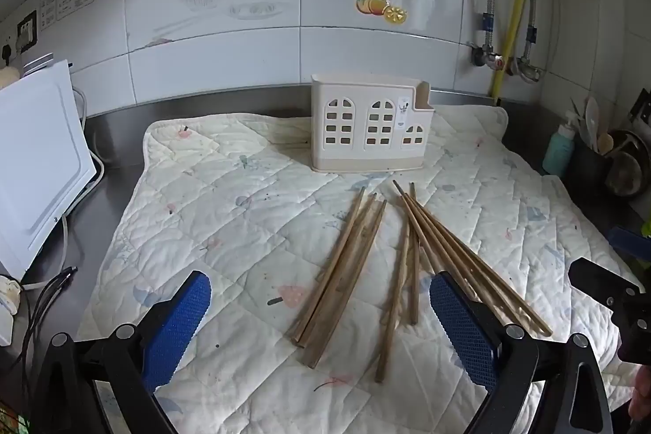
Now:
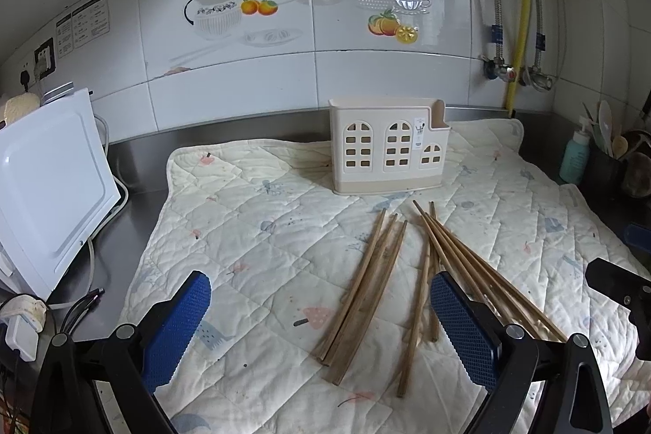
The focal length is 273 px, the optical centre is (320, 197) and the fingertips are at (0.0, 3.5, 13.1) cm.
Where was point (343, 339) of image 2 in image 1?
[319, 320]
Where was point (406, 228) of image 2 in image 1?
[385, 208]
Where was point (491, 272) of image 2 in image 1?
[472, 257]
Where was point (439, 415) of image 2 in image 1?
[419, 402]
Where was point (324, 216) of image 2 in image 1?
[302, 193]
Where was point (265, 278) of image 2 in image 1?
[239, 254]
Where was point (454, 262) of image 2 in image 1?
[435, 245]
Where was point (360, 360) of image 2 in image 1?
[336, 342]
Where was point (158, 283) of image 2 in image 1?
[130, 260]
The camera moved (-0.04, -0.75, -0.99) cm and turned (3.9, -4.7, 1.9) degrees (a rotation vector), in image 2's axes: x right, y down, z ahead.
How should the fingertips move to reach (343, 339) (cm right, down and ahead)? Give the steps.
Match in image 1: (319, 320)
Lens distortion: too large to triangulate
Depth by eye: about 22.0 cm
Right of the camera: about 2.1 cm
Down from the camera: about 12.7 cm
From the fingertips = (right, down, depth) - fingertips = (2.1, 12.7, 22.0) - (0.0, 3.5, 13.1) = (2.1, 9.2, 8.9) cm
Between the fingers? no
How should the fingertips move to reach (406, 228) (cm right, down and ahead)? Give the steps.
Match in image 1: (385, 208)
Lens distortion: small
Without the rotation = (385, 208) rotated by (-3.9, 4.7, -1.9) degrees = (410, 225)
Disparity in x = 410 - 406 = 4 px, too small to triangulate
Depth by eye: about 35.1 cm
Right of the camera: about 11.5 cm
Down from the camera: about 4.1 cm
From the fingertips = (right, down, depth) - fingertips = (11.5, 4.1, 35.1) - (0.0, 3.5, 13.1) = (11.5, 0.6, 22.0) cm
Between the fingers? no
